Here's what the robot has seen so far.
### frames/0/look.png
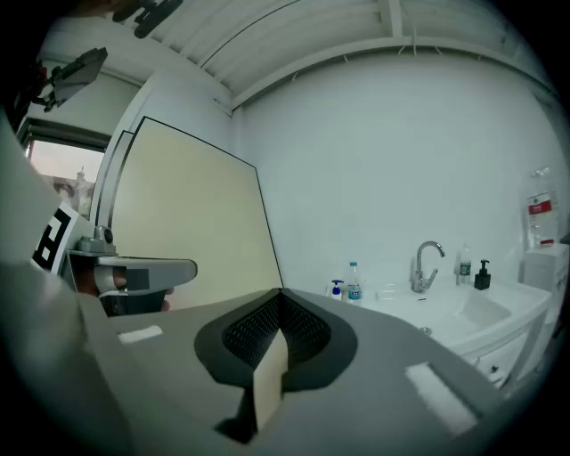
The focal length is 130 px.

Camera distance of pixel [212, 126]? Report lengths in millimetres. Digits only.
1075

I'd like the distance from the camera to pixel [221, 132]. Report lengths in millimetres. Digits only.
1163

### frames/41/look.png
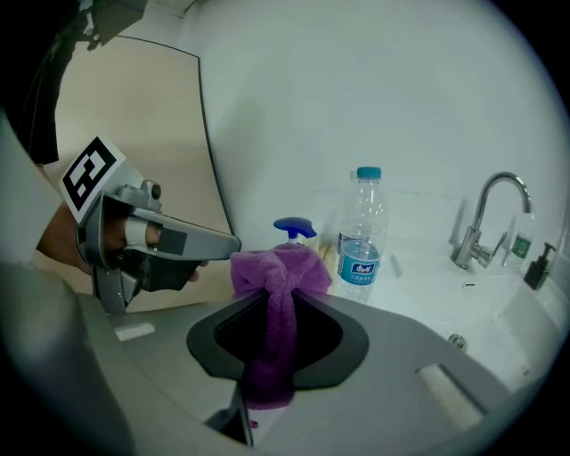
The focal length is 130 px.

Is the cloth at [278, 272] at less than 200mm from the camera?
Yes.

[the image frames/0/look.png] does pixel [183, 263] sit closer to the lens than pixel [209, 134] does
Yes.

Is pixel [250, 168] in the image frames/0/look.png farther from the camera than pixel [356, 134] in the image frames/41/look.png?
Yes.

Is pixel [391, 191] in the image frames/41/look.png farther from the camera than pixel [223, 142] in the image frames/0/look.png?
No.

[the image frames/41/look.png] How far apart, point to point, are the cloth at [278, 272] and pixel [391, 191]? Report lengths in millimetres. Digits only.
365

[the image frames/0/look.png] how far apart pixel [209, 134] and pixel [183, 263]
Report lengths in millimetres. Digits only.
1415

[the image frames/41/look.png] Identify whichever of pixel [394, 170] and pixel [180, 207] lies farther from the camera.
pixel [180, 207]

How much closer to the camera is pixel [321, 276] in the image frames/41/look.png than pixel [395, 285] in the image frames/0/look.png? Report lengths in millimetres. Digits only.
461

